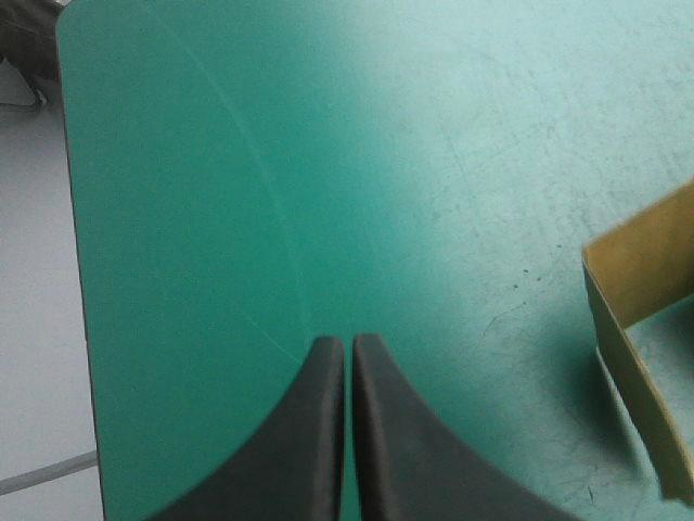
Which is at less depth: the teal-green cover at (272,163) or the point at (107,23)? Reply in plain English. -> Between the teal-green cover at (272,163) and the point at (107,23), the one closer to the camera is the teal-green cover at (272,163).
Could you check if the point at (313,275) is closer to the camera than 30 inches? -> yes
distance from the point at (107,23) to the teal-green cover at (272,163)? Reply in plain English. -> Straight-line distance, the point at (107,23) to the teal-green cover at (272,163): 10 inches.
Find the depth of the point at (238,410). Reply in plain English. -> From where the picture was taken, the point at (238,410) is about 16 inches away.
Give me the depth of the point at (682,145). Reply in plain English. -> The estimated depth of the point at (682,145) from the camera is 16 inches.
How far is the point at (682,145) located from the point at (185,175)? Reply in plain English. -> A straight line from the point at (682,145) to the point at (185,175) would be 16 inches long.
Less than 30 inches from the camera: is that where the point at (673,105) is? -> yes
Depth of the point at (185,175) from the viewer? Reply in plain English. -> In camera coordinates, the point at (185,175) has a depth of 19 inches.
